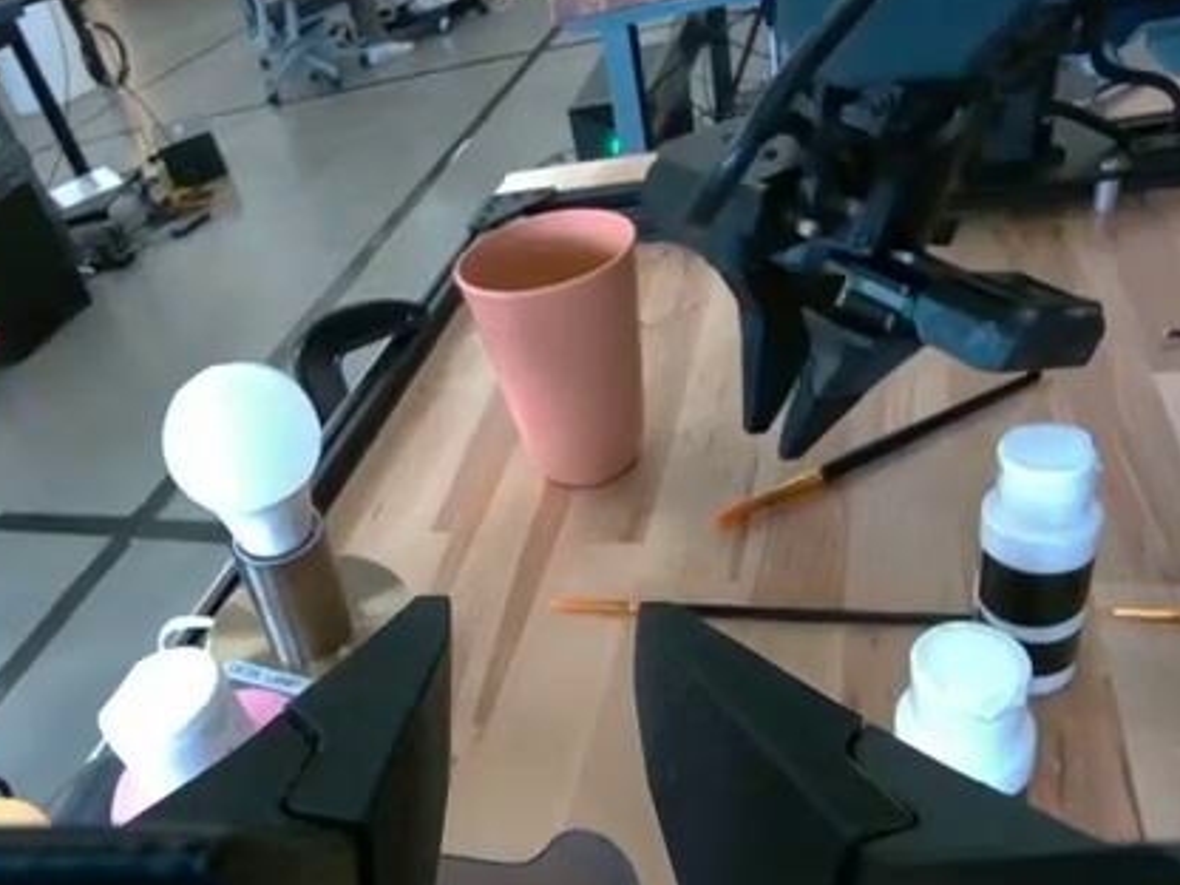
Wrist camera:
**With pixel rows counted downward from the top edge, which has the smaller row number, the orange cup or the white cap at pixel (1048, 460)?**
The orange cup

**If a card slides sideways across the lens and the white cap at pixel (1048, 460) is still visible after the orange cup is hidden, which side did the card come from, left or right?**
Left

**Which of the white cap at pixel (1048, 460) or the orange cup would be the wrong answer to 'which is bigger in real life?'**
The white cap

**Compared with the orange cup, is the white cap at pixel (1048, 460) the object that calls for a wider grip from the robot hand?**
No

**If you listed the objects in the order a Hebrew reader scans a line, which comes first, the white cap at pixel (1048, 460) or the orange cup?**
The white cap

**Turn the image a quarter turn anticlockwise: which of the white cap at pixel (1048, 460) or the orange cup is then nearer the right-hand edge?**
The white cap

